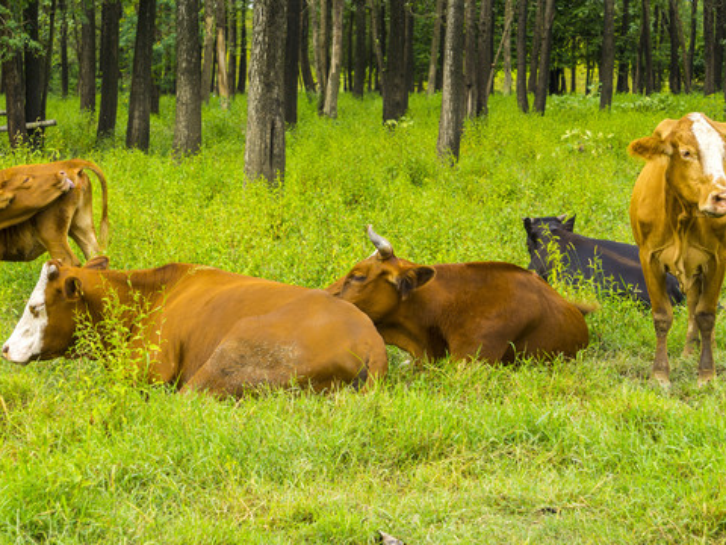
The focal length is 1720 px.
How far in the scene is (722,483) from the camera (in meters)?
7.37

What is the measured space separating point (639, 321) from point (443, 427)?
5177 millimetres

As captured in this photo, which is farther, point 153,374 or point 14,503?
point 153,374

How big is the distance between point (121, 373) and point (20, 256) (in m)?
6.09

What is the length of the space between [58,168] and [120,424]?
6185 mm

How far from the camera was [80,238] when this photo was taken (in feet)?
49.7

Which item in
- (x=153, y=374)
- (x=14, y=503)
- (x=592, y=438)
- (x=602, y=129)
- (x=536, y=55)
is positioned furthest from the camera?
(x=536, y=55)

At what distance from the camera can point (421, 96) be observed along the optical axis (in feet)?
213

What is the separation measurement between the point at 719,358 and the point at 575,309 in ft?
3.49

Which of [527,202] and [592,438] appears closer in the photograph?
[592,438]

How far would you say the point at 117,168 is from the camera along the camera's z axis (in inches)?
1001

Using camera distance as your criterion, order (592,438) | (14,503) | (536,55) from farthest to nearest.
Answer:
(536,55) > (592,438) > (14,503)

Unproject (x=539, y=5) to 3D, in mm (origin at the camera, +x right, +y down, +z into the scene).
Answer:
(5562, -8427, 54380)

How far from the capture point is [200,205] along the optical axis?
67.2ft

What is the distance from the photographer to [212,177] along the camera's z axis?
921 inches

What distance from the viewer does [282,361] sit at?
9656 mm

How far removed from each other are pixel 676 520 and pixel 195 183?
638 inches

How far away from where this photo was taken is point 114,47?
124ft

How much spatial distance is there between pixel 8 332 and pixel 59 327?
2.23m

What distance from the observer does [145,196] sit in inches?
821

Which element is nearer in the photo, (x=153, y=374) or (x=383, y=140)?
(x=153, y=374)

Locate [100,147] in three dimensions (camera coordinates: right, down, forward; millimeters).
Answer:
(-5227, -2486, 34308)

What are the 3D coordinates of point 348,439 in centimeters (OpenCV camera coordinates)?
(-7, 81, 833)
